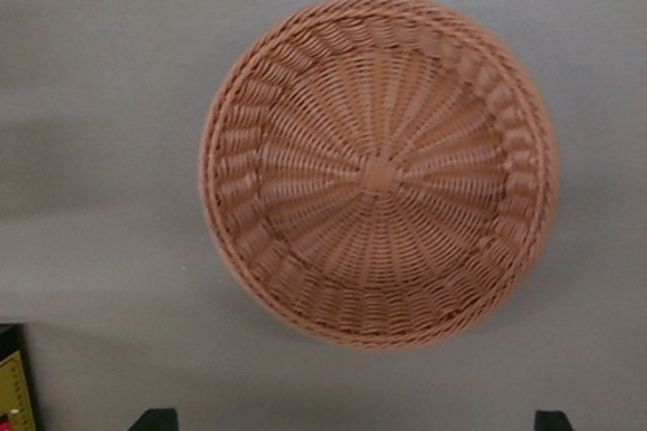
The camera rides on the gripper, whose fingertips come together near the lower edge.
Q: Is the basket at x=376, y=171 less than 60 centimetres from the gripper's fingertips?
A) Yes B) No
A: A)
